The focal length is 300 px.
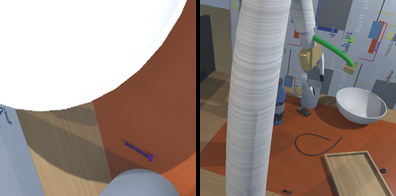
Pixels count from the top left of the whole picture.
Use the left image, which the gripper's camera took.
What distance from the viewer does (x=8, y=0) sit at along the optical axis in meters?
0.241

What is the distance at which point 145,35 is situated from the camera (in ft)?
0.611

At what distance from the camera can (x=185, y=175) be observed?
21.6cm

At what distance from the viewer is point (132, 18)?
0.207 metres
